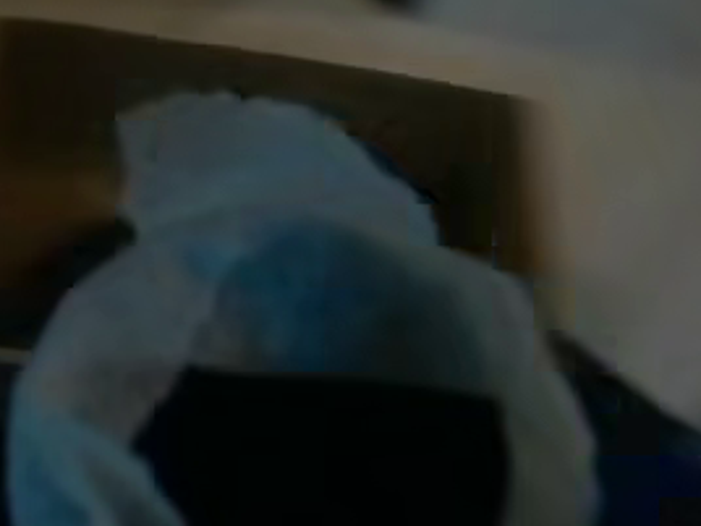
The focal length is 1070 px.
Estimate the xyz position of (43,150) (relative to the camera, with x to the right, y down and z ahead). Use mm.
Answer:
(-258, -94, 865)

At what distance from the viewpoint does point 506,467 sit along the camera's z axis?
9.2 cm

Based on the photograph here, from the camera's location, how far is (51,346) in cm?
8.9

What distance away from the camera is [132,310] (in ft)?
0.30

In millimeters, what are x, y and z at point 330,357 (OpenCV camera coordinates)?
(-2, 8, 94)

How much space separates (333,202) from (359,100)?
2.427ft

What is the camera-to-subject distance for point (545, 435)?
0.10m

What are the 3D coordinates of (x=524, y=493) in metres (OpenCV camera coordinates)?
(0.014, 0.018, 0.091)

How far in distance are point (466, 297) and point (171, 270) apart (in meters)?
0.03

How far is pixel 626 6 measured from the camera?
42.98 inches

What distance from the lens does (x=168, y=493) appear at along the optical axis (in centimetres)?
8.7

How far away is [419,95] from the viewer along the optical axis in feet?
2.71

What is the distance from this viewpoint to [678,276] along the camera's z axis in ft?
3.12

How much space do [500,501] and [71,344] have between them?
0.122 ft

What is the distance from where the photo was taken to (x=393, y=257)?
9.7cm
